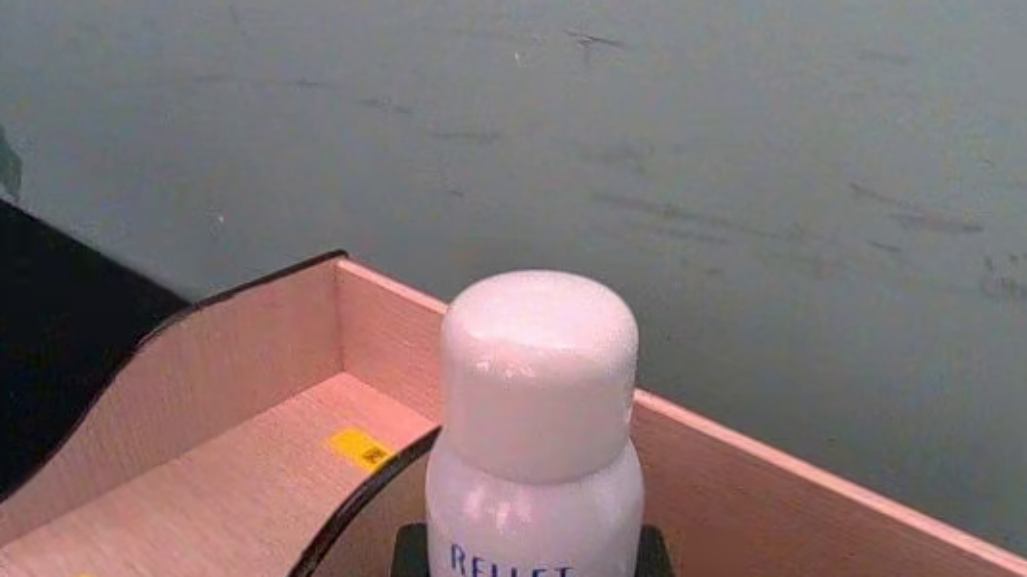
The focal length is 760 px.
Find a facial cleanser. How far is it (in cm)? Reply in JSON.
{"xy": [535, 427], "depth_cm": 11.3}
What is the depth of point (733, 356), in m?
0.303
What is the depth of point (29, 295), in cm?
56.7
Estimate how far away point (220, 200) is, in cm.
49.5
